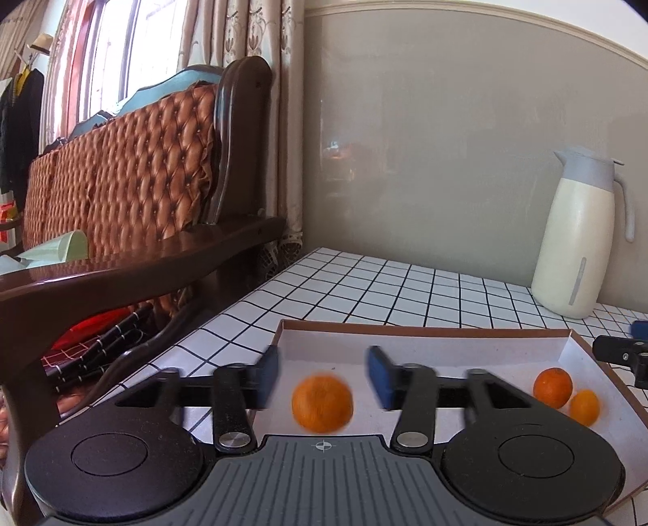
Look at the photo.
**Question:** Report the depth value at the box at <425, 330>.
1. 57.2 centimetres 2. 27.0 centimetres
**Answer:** 2

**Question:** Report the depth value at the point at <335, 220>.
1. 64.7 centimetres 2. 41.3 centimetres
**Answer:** 1

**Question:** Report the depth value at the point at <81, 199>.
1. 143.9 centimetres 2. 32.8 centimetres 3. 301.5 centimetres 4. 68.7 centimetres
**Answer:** 4

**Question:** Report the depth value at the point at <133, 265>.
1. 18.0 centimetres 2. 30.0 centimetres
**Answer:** 2

